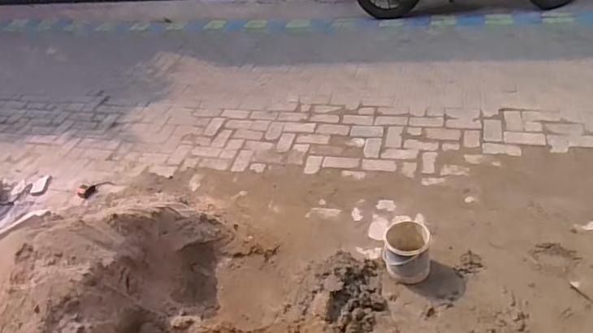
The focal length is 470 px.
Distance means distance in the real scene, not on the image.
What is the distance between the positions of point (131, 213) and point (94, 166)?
0.967m

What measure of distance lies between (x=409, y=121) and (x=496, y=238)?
33.68 inches

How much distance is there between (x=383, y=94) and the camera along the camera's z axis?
279.5 centimetres

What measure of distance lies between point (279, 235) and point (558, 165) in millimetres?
1336

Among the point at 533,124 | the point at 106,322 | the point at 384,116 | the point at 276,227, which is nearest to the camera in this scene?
the point at 106,322

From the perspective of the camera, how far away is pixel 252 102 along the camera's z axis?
2890 millimetres

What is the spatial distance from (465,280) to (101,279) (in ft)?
4.346

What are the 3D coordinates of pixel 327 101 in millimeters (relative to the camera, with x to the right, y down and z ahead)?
(186, -384, 2826)

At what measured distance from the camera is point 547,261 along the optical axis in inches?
72.20

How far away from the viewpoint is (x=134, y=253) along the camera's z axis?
174.5cm

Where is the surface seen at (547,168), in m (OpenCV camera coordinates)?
(1.169, 0.009, 2.215)

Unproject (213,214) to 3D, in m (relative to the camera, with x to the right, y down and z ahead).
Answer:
(-0.388, 0.225, 2.215)

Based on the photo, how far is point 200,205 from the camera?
7.433ft

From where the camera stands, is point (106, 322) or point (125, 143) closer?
point (106, 322)

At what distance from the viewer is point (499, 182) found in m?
2.211

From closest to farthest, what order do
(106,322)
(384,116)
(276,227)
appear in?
1. (106,322)
2. (276,227)
3. (384,116)

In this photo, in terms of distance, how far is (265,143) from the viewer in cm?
258.8

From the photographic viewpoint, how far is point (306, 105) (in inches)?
110.60

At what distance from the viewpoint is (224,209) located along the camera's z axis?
88.65 inches

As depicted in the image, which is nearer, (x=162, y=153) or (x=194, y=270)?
(x=194, y=270)

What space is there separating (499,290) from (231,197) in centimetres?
124.9

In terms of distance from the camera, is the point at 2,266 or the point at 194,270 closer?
the point at 2,266

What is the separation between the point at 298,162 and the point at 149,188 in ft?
2.527
